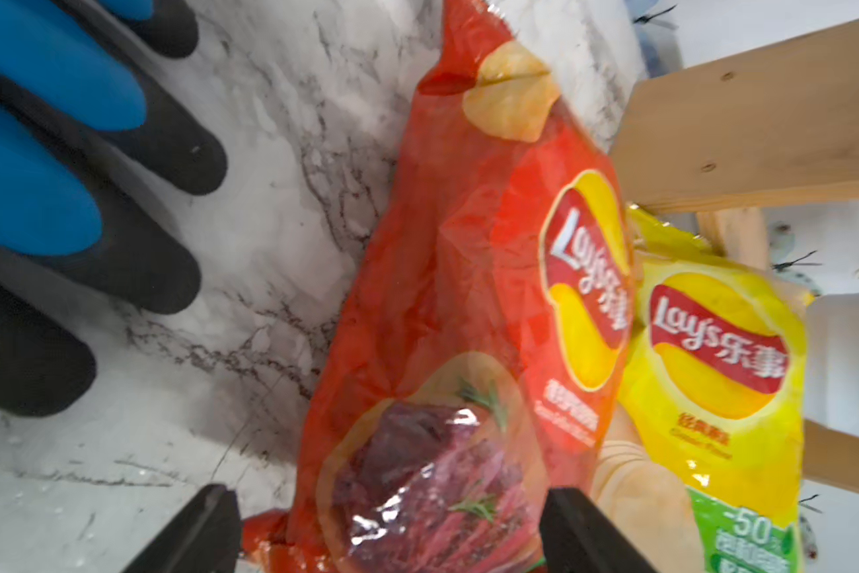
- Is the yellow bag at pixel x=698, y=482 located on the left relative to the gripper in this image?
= no
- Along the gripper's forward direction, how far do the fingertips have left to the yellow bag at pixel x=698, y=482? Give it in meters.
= 0.081
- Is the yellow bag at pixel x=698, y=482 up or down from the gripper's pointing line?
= down
